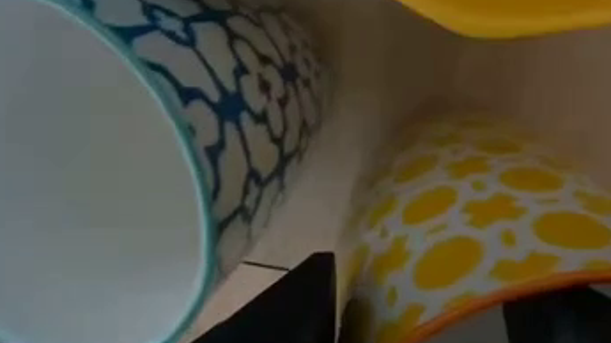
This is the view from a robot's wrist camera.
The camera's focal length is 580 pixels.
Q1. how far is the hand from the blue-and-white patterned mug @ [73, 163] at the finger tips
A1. The distance separating the blue-and-white patterned mug @ [73, 163] from the fingertips is 7.0 cm.

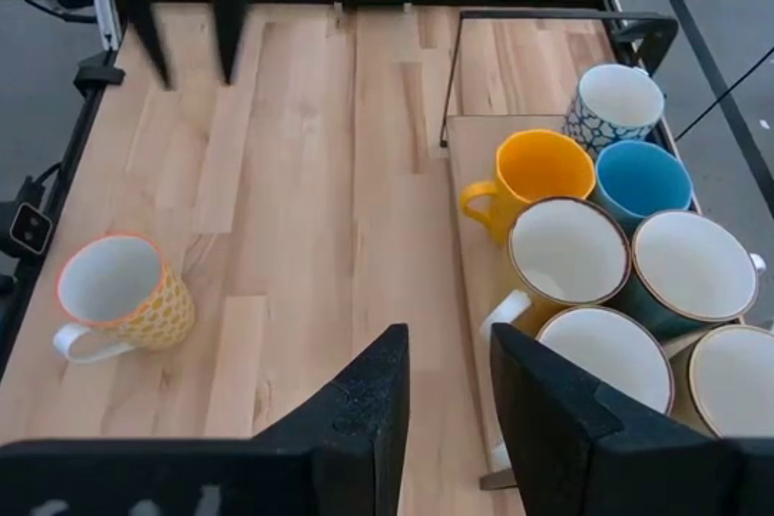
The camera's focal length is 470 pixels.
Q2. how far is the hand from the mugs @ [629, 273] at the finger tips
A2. The distance separating the mugs @ [629, 273] from the fingertips is 28.3 cm.

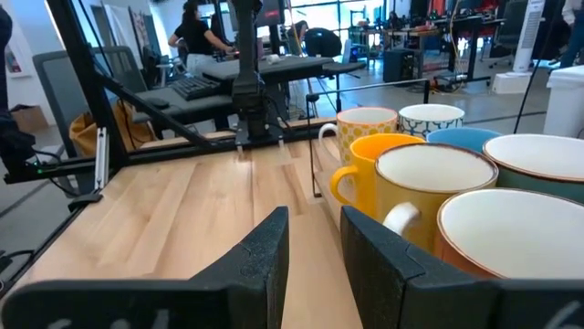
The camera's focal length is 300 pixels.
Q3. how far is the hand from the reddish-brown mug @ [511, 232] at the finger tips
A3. The distance separating the reddish-brown mug @ [511, 232] from the fingertips is 14.0 cm.

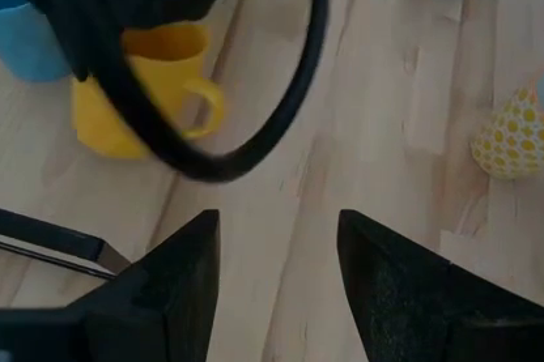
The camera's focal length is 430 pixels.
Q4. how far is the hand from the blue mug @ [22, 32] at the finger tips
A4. The distance separating the blue mug @ [22, 32] from the fingertips is 28.1 cm.

